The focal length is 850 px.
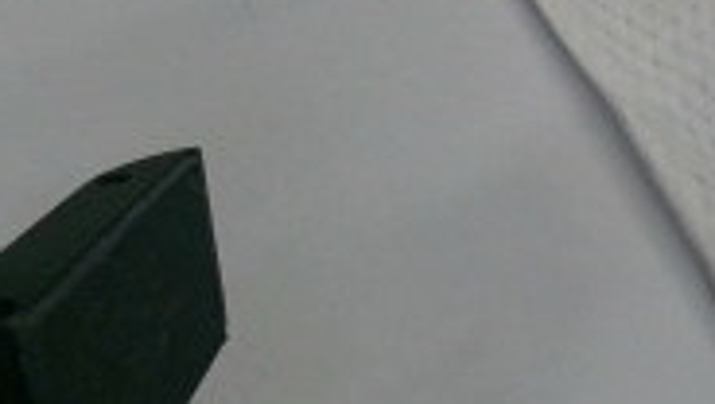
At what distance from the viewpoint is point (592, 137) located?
19.9 centimetres

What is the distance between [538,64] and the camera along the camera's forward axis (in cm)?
20.7

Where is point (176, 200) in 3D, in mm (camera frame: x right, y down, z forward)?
(-19, 0, 96)

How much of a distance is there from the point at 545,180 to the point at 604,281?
0.090ft

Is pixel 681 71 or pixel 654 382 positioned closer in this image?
pixel 654 382

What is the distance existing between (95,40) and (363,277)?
80 mm

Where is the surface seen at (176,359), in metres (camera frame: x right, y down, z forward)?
(-0.019, 0.017, 0.096)

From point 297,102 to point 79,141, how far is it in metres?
0.05

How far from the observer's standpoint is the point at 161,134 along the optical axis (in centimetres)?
18.9

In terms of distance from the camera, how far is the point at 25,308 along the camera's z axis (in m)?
0.07

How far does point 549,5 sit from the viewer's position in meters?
0.21

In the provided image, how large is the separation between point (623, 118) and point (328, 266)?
0.08 meters

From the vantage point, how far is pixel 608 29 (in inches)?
8.38

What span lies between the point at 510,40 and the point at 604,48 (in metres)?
0.02

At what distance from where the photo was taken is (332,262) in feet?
0.59

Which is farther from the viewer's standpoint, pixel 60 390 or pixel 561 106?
pixel 561 106

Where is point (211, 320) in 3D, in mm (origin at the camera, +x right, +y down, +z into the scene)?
(-17, 14, 105)

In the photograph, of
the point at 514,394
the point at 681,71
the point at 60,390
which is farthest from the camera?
the point at 681,71

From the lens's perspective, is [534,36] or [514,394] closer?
[514,394]

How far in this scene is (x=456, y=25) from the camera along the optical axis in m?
0.21

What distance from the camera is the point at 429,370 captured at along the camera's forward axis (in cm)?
17.0

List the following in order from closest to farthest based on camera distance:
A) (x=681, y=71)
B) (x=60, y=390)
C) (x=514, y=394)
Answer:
(x=60, y=390) → (x=514, y=394) → (x=681, y=71)

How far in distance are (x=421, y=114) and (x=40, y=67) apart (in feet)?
0.27
